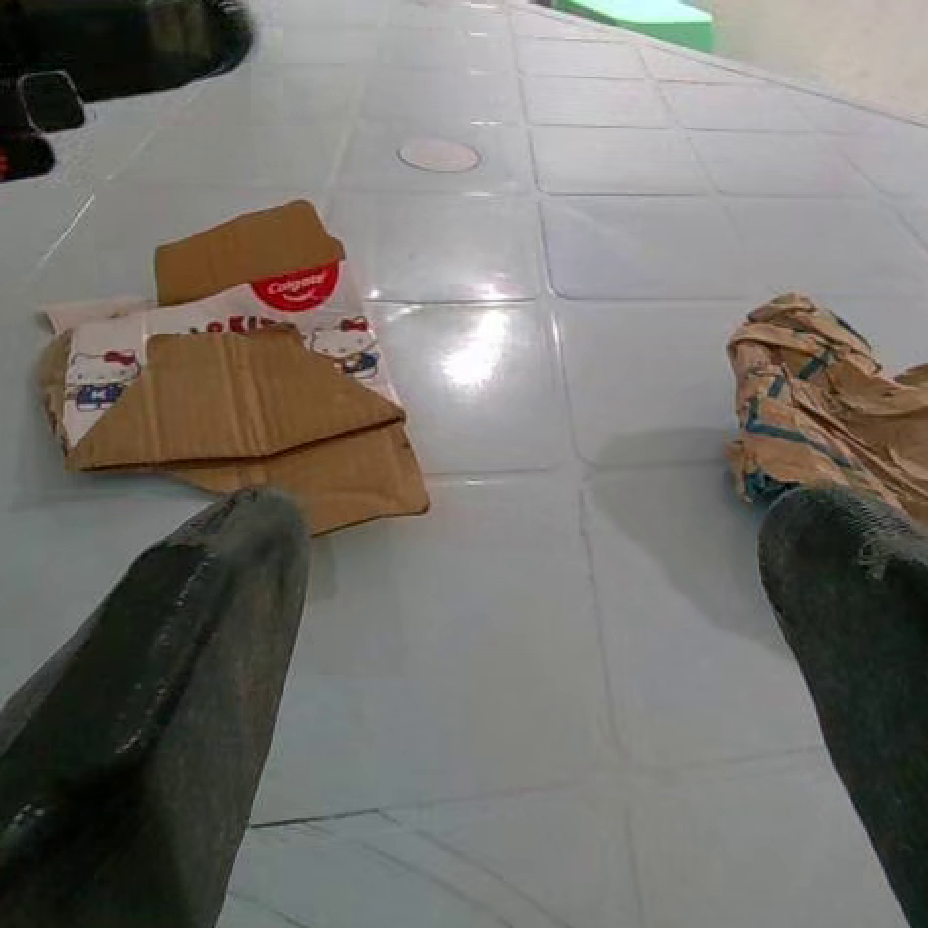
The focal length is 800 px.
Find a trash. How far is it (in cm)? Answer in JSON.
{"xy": [250, 381], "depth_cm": 27.1}
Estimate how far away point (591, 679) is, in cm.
20.2
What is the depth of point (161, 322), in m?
0.289
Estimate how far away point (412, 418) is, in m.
0.282
